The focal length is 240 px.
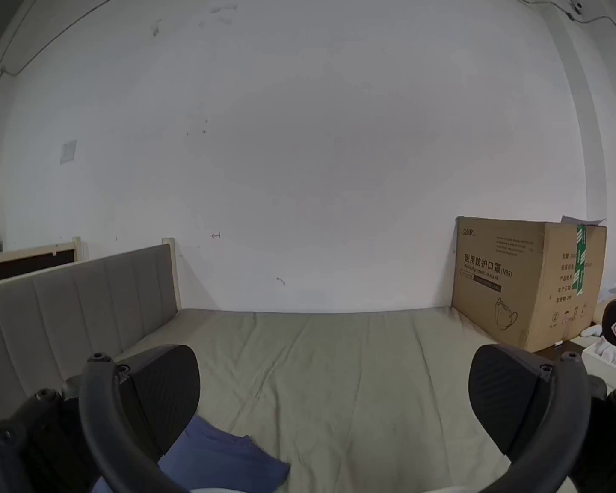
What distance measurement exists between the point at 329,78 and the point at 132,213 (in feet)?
4.353

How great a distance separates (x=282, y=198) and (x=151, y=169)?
794 mm

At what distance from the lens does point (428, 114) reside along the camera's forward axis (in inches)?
41.64

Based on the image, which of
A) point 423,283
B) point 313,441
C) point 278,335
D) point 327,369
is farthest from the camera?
point 423,283

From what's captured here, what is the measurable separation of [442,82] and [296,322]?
150.5cm

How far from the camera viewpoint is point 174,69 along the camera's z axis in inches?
42.43

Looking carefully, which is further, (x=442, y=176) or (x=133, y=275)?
(x=442, y=176)

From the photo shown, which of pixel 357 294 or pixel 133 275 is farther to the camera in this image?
pixel 357 294

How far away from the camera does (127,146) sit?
1149mm

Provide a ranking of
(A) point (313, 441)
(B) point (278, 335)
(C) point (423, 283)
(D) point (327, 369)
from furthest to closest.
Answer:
(C) point (423, 283) > (B) point (278, 335) > (D) point (327, 369) > (A) point (313, 441)

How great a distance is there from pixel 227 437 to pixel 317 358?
0.421 meters

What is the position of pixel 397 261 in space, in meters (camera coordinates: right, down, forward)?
(0.446, 0.077, 1.166)

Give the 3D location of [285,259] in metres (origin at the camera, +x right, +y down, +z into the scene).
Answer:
(-0.112, 0.066, 1.188)

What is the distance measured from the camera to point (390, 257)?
3.821 ft

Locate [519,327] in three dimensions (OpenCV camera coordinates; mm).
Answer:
(756, 311, 626)

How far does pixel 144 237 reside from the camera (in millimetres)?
1211

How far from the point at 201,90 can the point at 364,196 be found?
3.512 feet

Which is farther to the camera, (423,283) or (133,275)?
(423,283)

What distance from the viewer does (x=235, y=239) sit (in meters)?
1.187

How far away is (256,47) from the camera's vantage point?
1.049m

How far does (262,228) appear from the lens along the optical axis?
46.22 inches

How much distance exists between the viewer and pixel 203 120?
1.116 metres

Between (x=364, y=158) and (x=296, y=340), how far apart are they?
0.880 meters
